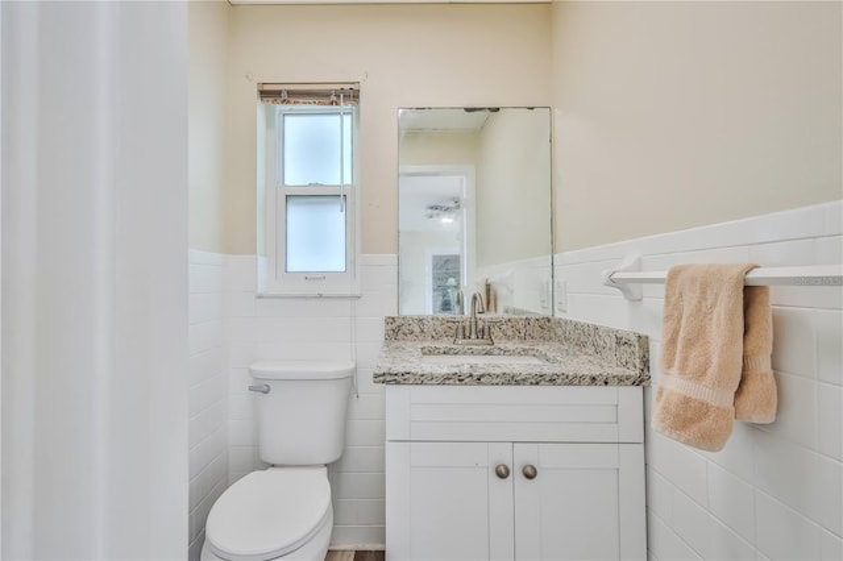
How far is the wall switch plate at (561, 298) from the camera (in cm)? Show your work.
Edges: (560, 280), (561, 313)
True size ≈ 13.5 cm
Apparent size = √((561 − 560)² + (313 − 280)²) = 33 px
Focal length ≈ 390 px
Distance = focal length × true size / apparent size = 390 × 13.5 / 33 = 159.5 cm
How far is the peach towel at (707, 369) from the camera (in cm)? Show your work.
Edges: (715, 263), (714, 452)
True size ≈ 32.7 cm
Apparent size = √((715 − 714)² + (452 − 263)²) = 189 px
Distance = focal length × true size / apparent size = 390 × 32.7 / 189 = 67.5 cm
